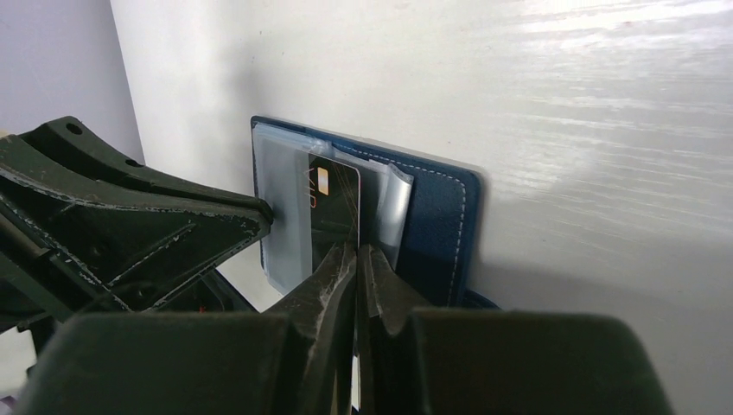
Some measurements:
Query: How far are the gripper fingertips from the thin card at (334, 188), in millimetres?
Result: From the fingertips, the distance to the thin card at (334, 188) comes to 30 millimetres.
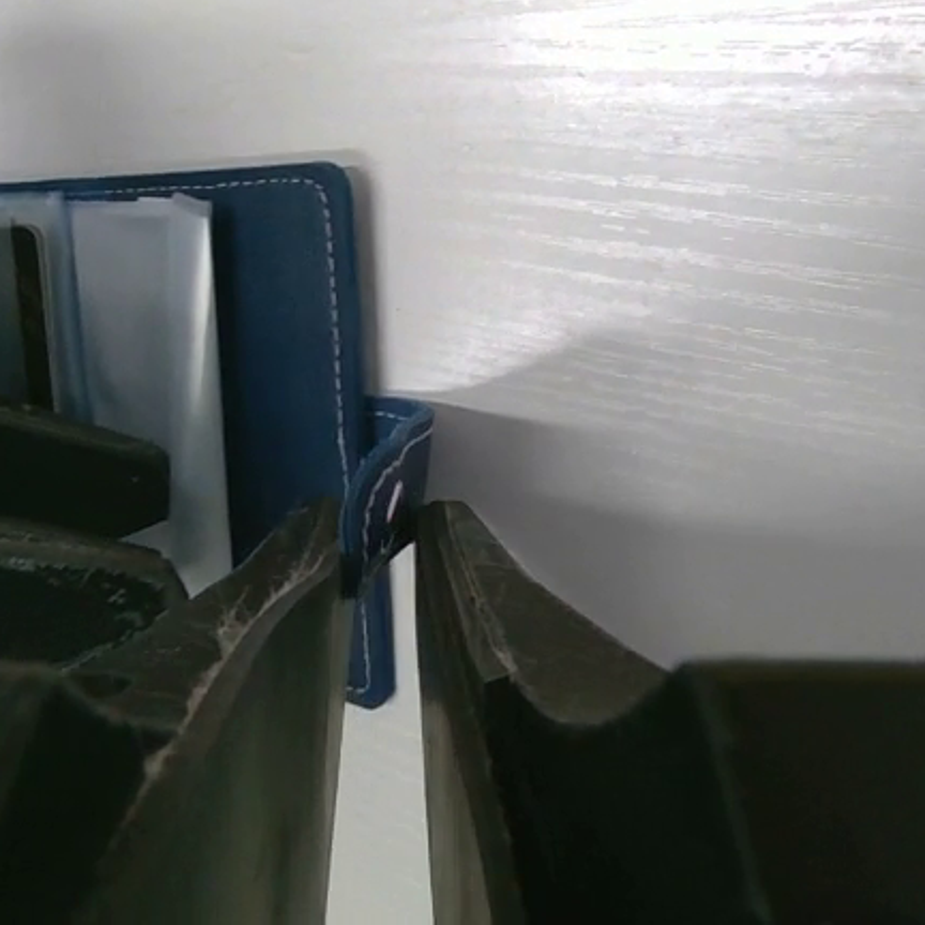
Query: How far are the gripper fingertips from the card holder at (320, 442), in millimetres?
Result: From the fingertips, the distance to the card holder at (320, 442) comes to 26 millimetres.
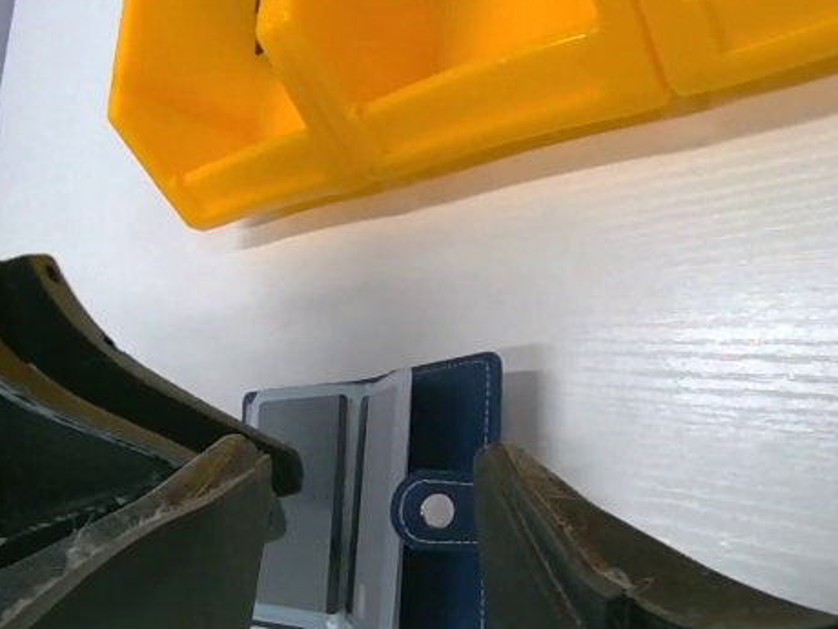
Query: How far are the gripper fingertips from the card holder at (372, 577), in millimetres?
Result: From the fingertips, the distance to the card holder at (372, 577) comes to 140 millimetres.
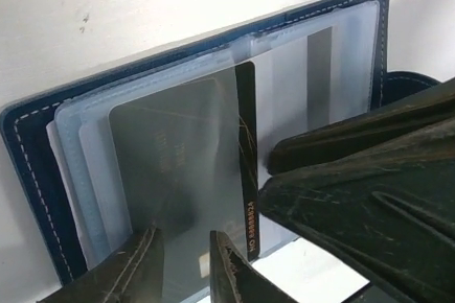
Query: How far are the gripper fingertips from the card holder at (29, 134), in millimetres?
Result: From the fingertips, the distance to the card holder at (29, 134) comes to 57 millimetres.
